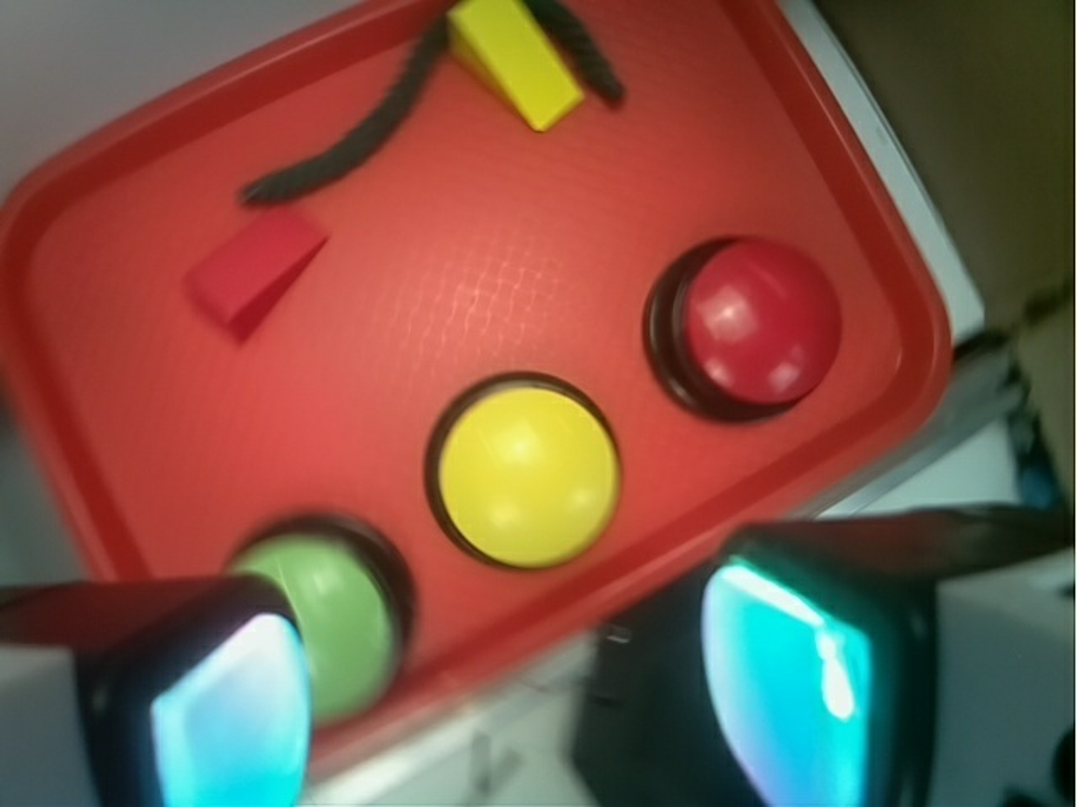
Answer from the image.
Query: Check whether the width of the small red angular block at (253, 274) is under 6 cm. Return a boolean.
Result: true
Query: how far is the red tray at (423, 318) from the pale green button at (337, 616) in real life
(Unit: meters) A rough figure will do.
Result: It's about 0.13 m.
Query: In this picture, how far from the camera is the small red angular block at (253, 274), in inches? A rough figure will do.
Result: 10 in, roughly.
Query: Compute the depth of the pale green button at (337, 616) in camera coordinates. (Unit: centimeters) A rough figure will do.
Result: Maybe 21 cm.
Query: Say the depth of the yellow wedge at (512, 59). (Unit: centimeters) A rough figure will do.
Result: About 25 cm from the camera.
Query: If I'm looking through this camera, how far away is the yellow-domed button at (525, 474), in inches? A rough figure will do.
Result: Around 9 in.
